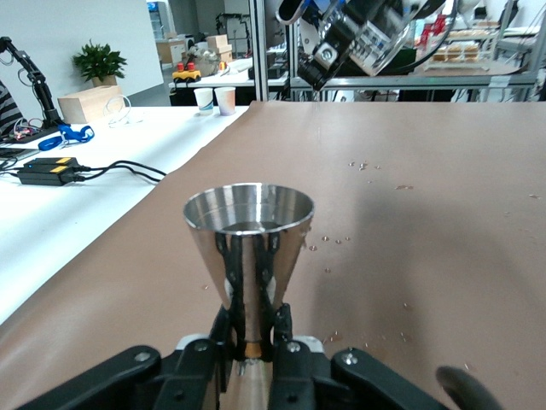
How far back from the lens is the spot at (368, 189), in mm? Reply in plain English.
The estimated depth of the spot at (368, 189) from the camera is 597 mm.

Is the spot at (83, 284) in excess of 270 mm from the lens?
Yes.

Compared with the spot at (33, 186), is the spot at (66, 237) closer to the camera?
Yes.

Of the spot at (60, 123) and the spot at (201, 53), which sits deeper in the scene? Reply in plain English.
Measured from the camera, the farther of the spot at (60, 123) and the spot at (201, 53) is the spot at (201, 53).

Give an estimate of the distance between the spot at (33, 186) and the spot at (83, 284). Answer in mm. Reply in plain English.
The segment joining the spot at (33, 186) and the spot at (83, 284) has a length of 435 mm.

